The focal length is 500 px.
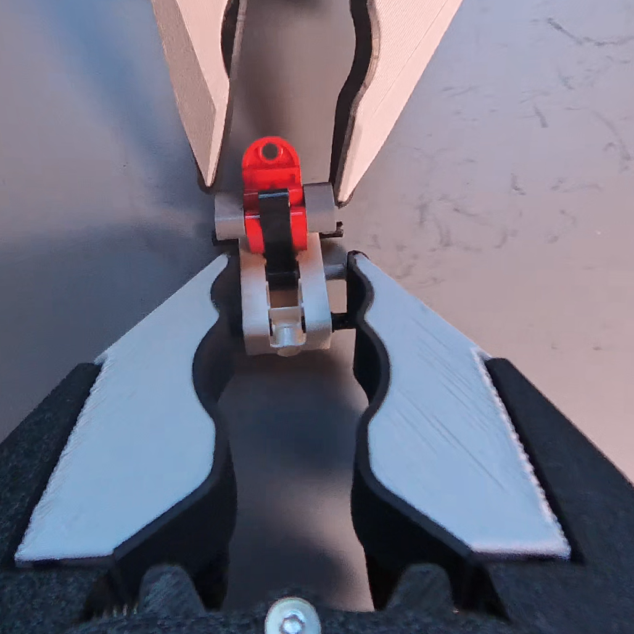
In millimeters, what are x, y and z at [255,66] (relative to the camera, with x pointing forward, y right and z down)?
(166, -21, -86)

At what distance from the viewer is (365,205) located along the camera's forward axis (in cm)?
16.2

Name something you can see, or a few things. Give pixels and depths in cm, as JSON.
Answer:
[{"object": "sub-assembly", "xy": [283, 293], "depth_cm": 13.9}]

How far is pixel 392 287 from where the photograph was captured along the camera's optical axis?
0.385 feet

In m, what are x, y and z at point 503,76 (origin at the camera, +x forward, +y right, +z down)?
(0.175, 0.065, -0.085)

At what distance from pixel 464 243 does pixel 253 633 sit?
0.447ft

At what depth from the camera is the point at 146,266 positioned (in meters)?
0.150

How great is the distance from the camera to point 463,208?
0.542 ft

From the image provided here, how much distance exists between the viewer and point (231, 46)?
0.373 ft

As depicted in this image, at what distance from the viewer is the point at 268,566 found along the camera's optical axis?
13.9 cm

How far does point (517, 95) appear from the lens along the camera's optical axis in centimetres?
17.5

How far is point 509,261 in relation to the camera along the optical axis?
16.3 cm
